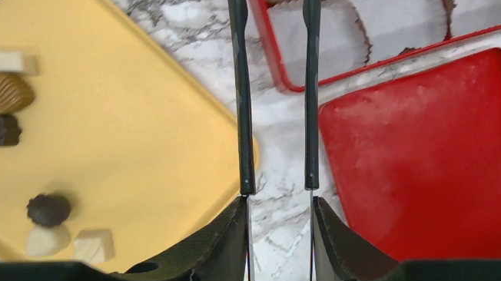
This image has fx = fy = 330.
To centre the yellow tray near (127, 146) in the shot, which way should the camera pan, right or left?
A: right
B: left
-> B
Camera's-eye view: which sideways move, right or left, would risk hitting the dark round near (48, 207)?
A: left
B: right
-> A
